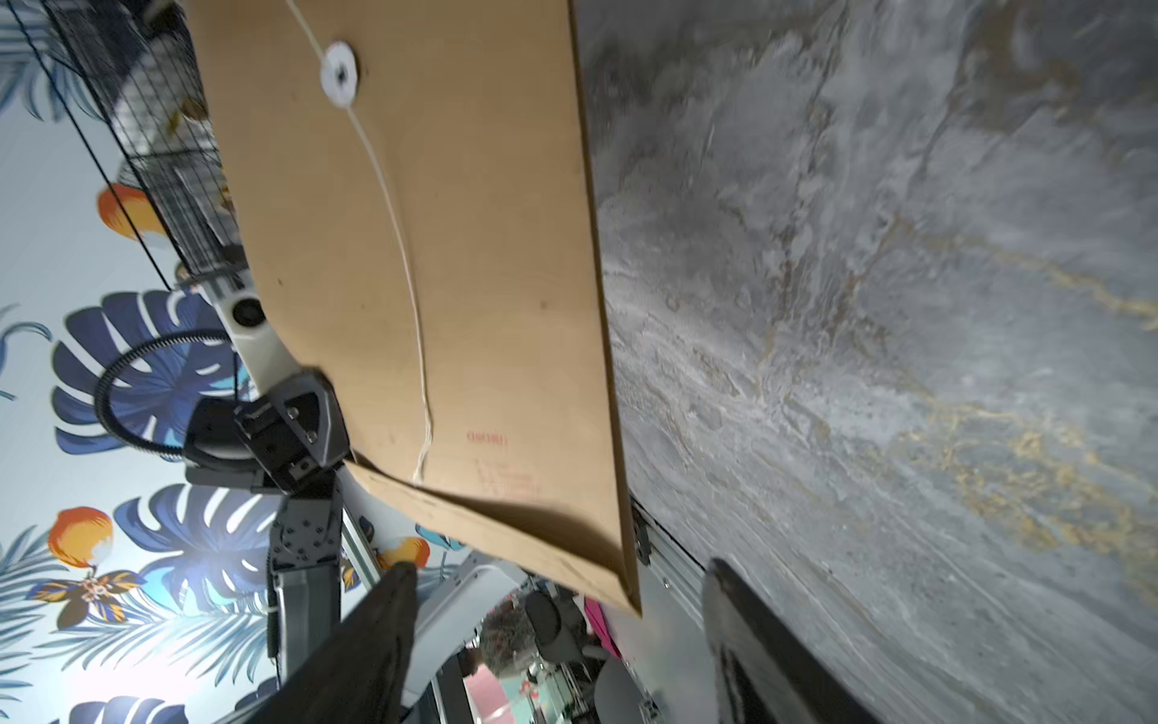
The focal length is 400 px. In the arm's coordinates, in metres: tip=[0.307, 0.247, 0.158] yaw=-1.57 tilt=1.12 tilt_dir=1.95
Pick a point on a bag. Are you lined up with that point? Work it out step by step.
Bag: pixel (439, 281)
Where the gripper would land if it went straight down: (945, 355)
Error right in the picture: about -0.120 m
Error up in the picture: about 0.001 m
Picture right, in the arm's axes = (cos(yaw), sin(yaw)) = (cos(-1.57), sin(-1.57)) = (0.001, -1.000)
Picture up, in the arm's axes = (-sin(yaw), cos(yaw)) = (1.000, 0.001)
Move = error right * picture right + error up * picture up = -0.120 * (0.001, -1.000) + 0.001 * (1.000, 0.001) = (0.001, 0.120) m
Target = tip + move = (0.307, 0.247) + (0.001, 0.120) = (0.308, 0.367) m
Length of the move = sqrt(0.001^2 + 0.120^2) = 0.120 m
Lined up (within 0.02 m)? 0.120 >= 0.02, so no
